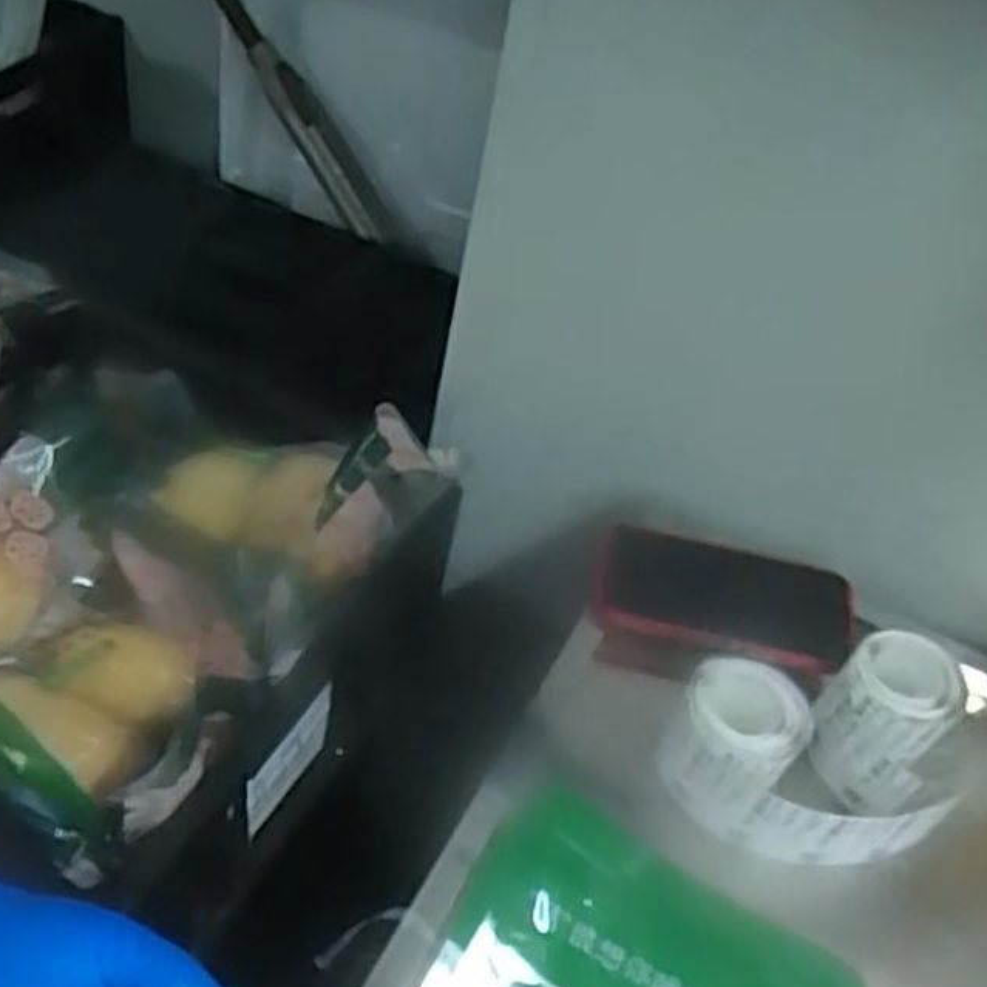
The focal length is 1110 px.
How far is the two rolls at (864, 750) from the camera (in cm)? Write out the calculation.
Opposite edges: (665, 727), (958, 727)
True size ≈ 17.2 cm
Size in the image = 958 - 665 = 293 px
Distance from the camera = focal length · true size / size in the image = 1110 · 17.2 / 293 = 65.2 cm
